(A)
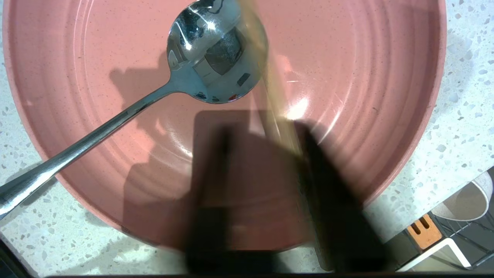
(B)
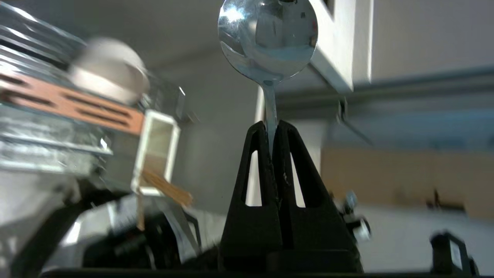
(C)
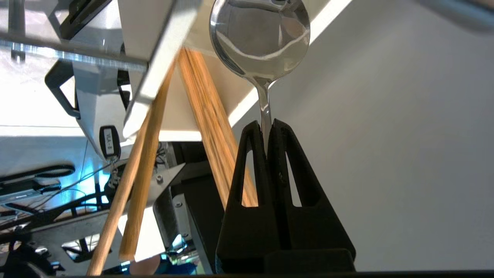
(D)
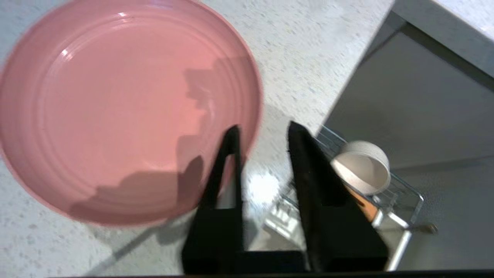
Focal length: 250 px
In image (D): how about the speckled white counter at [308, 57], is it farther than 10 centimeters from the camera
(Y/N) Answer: Y
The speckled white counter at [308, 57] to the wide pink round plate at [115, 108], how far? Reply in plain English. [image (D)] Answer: The distance is about 18.7 centimeters.
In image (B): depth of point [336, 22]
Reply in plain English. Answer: Maybe 57.6 centimeters.
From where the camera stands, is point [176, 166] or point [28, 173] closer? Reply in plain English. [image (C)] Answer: point [176, 166]
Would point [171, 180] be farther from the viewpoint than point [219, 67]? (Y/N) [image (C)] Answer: Y
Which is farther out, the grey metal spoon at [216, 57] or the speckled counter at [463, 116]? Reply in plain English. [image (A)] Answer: I'd go with the speckled counter.
